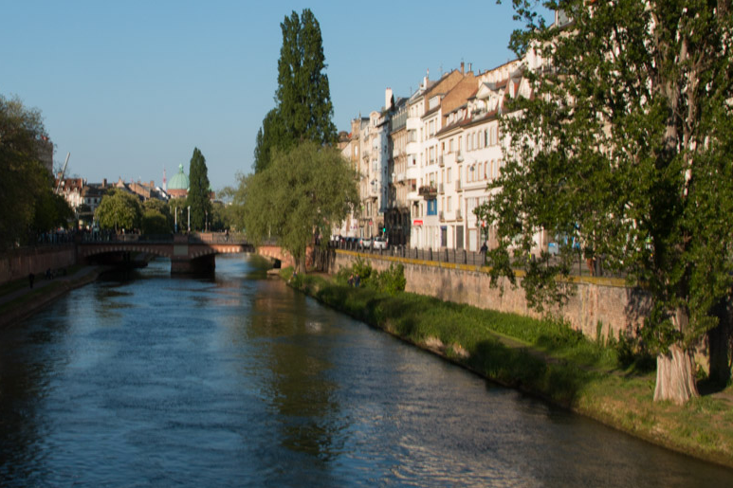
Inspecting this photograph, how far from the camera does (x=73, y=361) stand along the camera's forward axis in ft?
135

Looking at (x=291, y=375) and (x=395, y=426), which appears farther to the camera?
(x=291, y=375)

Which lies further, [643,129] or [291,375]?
[291,375]

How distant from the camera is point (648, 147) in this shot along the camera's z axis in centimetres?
2521

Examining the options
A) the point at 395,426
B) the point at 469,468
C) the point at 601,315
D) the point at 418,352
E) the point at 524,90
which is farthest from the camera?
the point at 524,90

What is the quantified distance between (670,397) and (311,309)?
1597 inches

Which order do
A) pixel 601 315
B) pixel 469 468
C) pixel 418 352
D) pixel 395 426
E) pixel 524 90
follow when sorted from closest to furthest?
pixel 469 468 → pixel 395 426 → pixel 601 315 → pixel 418 352 → pixel 524 90

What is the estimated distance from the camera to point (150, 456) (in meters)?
24.8

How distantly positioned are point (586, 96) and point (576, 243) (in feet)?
20.9

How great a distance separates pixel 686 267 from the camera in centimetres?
2572

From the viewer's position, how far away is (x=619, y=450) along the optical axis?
26146mm

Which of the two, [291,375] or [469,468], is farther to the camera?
[291,375]

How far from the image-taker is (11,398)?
3211cm

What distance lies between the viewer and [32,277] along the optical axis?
74.5m

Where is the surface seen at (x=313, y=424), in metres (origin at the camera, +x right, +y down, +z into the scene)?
(-1.57, 5.13, 28.94)

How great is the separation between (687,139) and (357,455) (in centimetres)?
1165

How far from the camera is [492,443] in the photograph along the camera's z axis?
26685mm

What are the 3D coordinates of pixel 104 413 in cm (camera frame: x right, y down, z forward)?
(-796, 516, 2998)

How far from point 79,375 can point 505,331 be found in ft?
58.0

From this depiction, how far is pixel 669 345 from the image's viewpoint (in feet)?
88.3

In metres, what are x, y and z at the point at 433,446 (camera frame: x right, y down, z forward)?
(1.67, 5.19, 26.42)

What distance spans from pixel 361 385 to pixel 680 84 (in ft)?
50.4

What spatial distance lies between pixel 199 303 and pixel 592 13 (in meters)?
50.3
